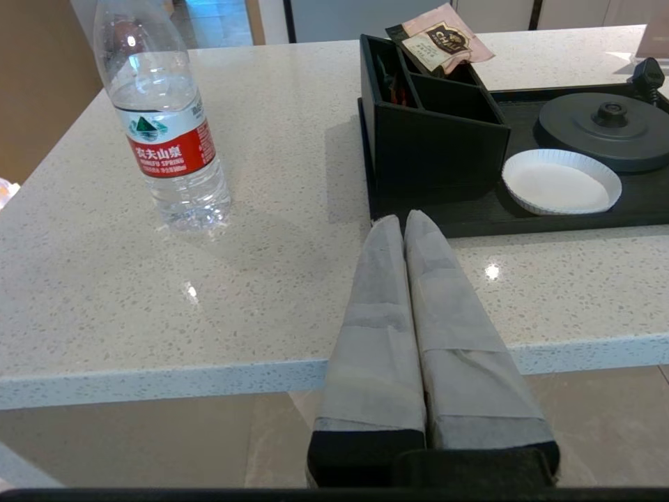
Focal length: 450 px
- Need depth of the spot at pixel (187, 311) from the camera. Answer in millimeters. A rough figure will do. Leave out the unit.
= 352
- Is distance camera to the spot at pixel (139, 364) smaller than 700 millimeters? Reply YES or NO.
= YES.
- Please report the distance between the lens and the spot at pixel (618, 447). Answer in millimeters. A rough figure will do. Leave out the unit.
= 1136
- Please tell me the depth of the spot at pixel (279, 371) as seen from the camera. Answer in millimeters. A rough figure will do. Leave out the unit.
= 315
